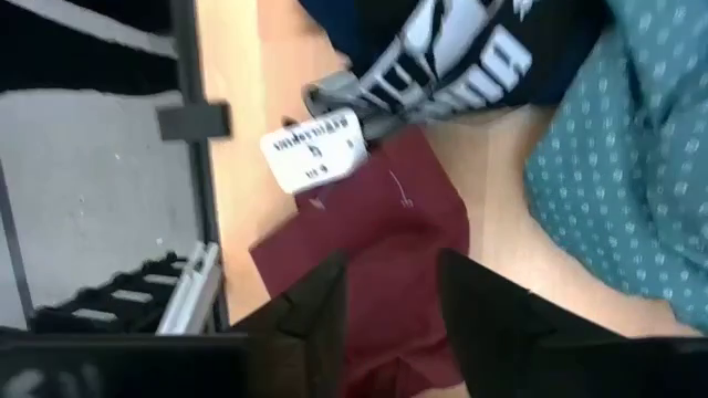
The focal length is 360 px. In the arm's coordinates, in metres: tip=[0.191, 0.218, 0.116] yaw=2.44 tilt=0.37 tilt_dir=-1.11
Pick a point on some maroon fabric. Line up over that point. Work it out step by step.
Maroon fabric: pixel (387, 216)
Spot straight below the gripper: (429, 204)
Error right in the picture ≈ -0.023 m
Error up in the picture ≈ -0.008 m
Picture right, in the arm's axes = (cos(yaw), sin(yaw)) = (cos(2.44), sin(2.44)) = (-0.764, 0.645)
Picture up, in the arm's axes = (-sin(yaw), cos(yaw)) = (-0.645, -0.764)
Move = error right × picture right + error up × picture up = -0.023 × (-0.764, 0.645) + (-0.008) × (-0.645, -0.764) = (0.023, -0.009) m
Target = tip + move = (0.191, 0.218) + (0.023, -0.009) = (0.214, 0.209) m
Length of the move = √(0.023² + (-0.009)²) = 0.025 m
Already lined up (within 0.02 m)? 0.025 ≥ 0.02, so no
